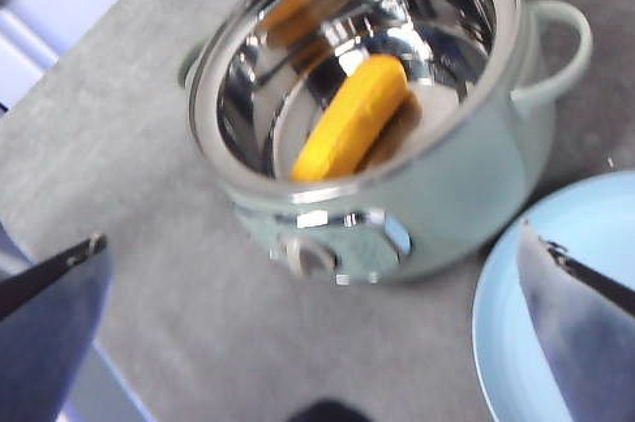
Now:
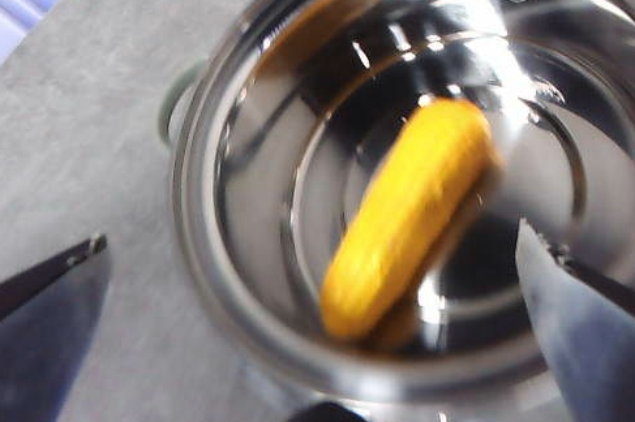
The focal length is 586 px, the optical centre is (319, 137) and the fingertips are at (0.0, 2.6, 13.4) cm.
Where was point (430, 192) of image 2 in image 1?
[362, 110]
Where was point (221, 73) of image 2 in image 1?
[227, 34]
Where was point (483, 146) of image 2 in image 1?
[400, 85]
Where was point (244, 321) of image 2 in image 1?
[239, 172]
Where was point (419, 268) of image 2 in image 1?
[357, 167]
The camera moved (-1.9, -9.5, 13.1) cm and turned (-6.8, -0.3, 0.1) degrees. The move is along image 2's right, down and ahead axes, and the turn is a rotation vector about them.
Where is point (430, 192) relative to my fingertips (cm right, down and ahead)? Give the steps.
In image 1: (362, 110)
Lens distortion: small
With the camera's turn undone = (362, 110) rotated by (6.8, 0.3, -0.1) degrees = (366, 39)
Parallax in y = 39 − 192 = -153 px
Pixels from centre = 39 − 137 = -98 px
Depth = (focal length × move down − pixels from centre × move ahead) ÷ parallax = (586 × (-9.5) − (-98) × 13.1) ÷ (-153) = (-5567 − (-1283.8)) ÷ (-153) = -4283.2 ÷ (-153) = 28.0 cm
Right of the camera = (x − centre x) × depth ÷ focal length = (430 − 319) × 28.0 ÷ 586 = 5.3 cm
Down from the camera = (y − centre y) × depth ÷ focal length = (192 − 137) × 28.0 ÷ 586 = 2.6 cm
From the fingertips = (right, down, depth) − fingertips = (5.3, 2.6, 28.0) − (0.0, 2.6, 13.4) = (5.3, 0.0, 14.6) cm
Is that point where the fingertips would close? no
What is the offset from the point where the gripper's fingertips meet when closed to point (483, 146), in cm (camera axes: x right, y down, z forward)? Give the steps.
In image 1: (400, 85)
Lens distortion: small
With the camera's turn undone = (400, 85) rotated by (6.8, 0.3, -0.1) degrees = (404, 14)
Parallax in y = 14 − 146 = -132 px
Pixels from centre = 14 − 137 = -123 px
Depth = (focal length × move down − pixels from centre × move ahead) ÷ parallax = (586 × (-9.5) − (-123) × 13.1) ÷ (-132) = (-5567 − (-1611.3)) ÷ (-132) = -3955.7 ÷ (-132) = 30.0 cm
Right of the camera = (x − centre x) × depth ÷ focal length = (483 − 319) × 30.0 ÷ 586 = 8.4 cm
Down from the camera = (y − centre y) × depth ÷ focal length = (146 − 137) × 30.0 ÷ 586 = 0.5 cm
From the fingertips = (right, down, depth) − fingertips = (8.4, 0.5, 30.0) − (0.0, 2.6, 13.4) = (8.4, -2.1, 16.6) cm
Is that point where the fingertips would close? no
